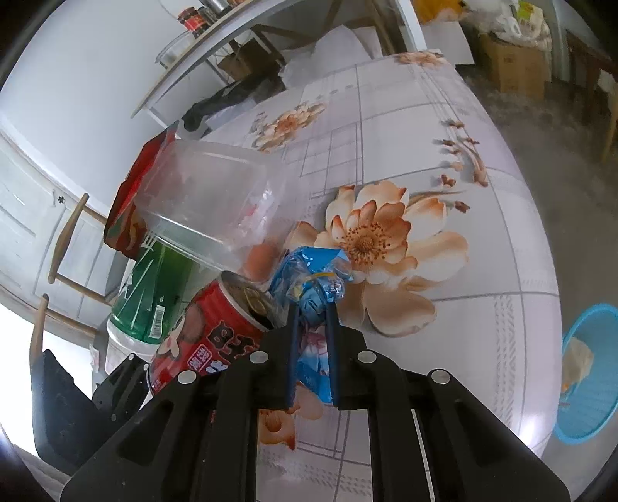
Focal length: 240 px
Input: I'd like to know which is nearer the camera: the point at 254,194 or the point at 399,285.
Output: the point at 399,285
Input: I'd like the distance from the camera to the point at 399,284.
Output: 13.1 cm
Input: dist the point at 311,379 to the point at 295,450?
Output: 5.7 cm
Input: Let me know whether the point at 191,315 is farther from the camera than 5.7 cm. (yes/no)
Output: yes
Input: Tell me which of the point at 155,139 and the point at 311,379 is more distant from the lens.
Output: the point at 155,139
Input: Range to the point at 295,450?
Output: 10.9 cm
Input: Tell me the distance between the point at 254,194 and the point at 399,284.
Output: 10.9 cm
